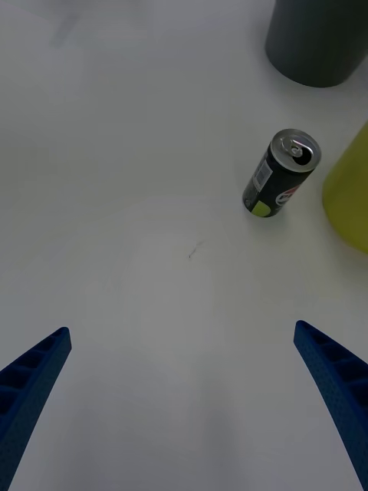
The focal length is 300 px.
For the small silver can, is its width over 0.02 metres? Return a boolean.
Answer:
true
Checking: how far is the green bin near (349, 192) from the gray bin near (319, 39)? Answer in a sentence.
Answer:
I get 0.237 metres.
Can you tell how far the green bin near (349, 192) is from the camera? Tell me briefly.
Answer:
0.342 metres.
How long is the small silver can physically? Tell me briefly.
Answer:
0.108 metres end to end.
What depth would a depth sensor at the camera report for the gray bin near (319, 39)? Tell me briefly.
Answer:
Close to 0.412 metres.
